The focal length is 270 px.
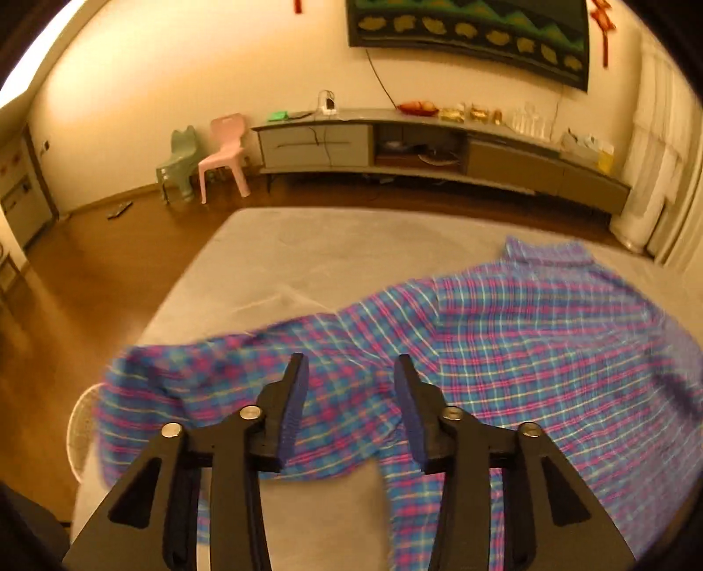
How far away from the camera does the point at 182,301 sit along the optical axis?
0.310m

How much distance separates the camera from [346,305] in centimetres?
28.9

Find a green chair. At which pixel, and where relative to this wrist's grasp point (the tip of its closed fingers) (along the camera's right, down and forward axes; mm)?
(180, 163), offset (-1104, -905, 1295)

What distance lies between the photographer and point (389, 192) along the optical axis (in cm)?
141.5

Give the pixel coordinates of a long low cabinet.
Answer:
(440, 149)

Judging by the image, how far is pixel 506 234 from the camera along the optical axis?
14.49 inches

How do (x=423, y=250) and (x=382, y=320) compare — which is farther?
(x=423, y=250)

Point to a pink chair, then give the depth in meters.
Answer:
[224, 154], 1.383 meters

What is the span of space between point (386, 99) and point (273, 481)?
5.322ft

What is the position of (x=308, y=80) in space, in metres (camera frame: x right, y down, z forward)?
(-0.216, -1.197, 1.181)

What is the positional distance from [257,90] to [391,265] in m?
1.605

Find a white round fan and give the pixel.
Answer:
(81,422)

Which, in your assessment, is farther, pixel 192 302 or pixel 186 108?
pixel 186 108

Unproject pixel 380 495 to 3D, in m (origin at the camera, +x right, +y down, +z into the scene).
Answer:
(0.024, 0.149, 0.162)

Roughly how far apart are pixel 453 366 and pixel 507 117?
63.01 inches

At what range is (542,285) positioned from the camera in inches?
10.28

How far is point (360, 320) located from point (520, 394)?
0.172 m

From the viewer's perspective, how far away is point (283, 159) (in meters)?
1.337

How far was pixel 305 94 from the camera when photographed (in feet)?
4.091

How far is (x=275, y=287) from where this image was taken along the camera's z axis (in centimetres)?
31.5

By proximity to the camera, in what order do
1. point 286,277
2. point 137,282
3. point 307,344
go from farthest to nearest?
1. point 137,282
2. point 286,277
3. point 307,344
